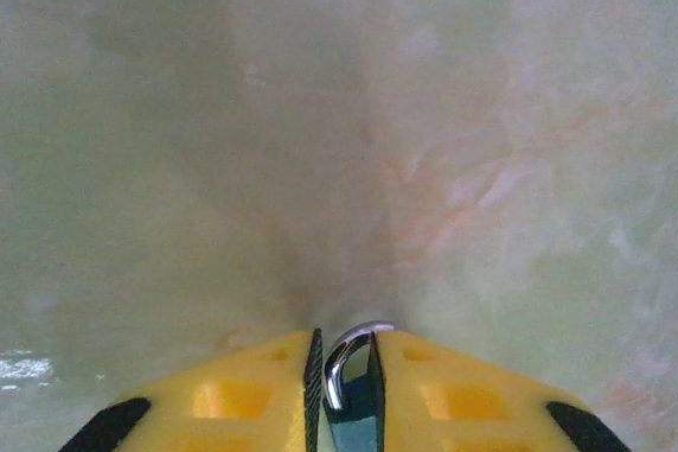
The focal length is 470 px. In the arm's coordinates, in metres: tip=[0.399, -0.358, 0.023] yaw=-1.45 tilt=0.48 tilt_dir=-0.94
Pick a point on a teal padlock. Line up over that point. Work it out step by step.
Teal padlock: pixel (355, 428)
Where the gripper would land: (337, 312)
Error right in the picture ≈ -0.001 m
Error up in the picture ≈ -0.022 m
Picture right, in the arm's axes = (cos(yaw), sin(yaw)) = (cos(-1.45), sin(-1.45)) = (0.121, -0.993)
Picture up, in the arm's axes = (-sin(yaw), cos(yaw)) = (0.993, 0.121)
Move = error right × picture right + error up × picture up = -0.001 × (0.121, -0.993) + (-0.022) × (0.993, 0.121) = (-0.022, -0.002) m
New position = tip + move = (0.399, -0.358) + (-0.022, -0.002) = (0.377, -0.360) m
Length of the move = √((-0.022)² + (-0.002)²) = 0.022 m
Lined up to begin with (within 0.02 m)? 0.022 ≥ 0.02, so no
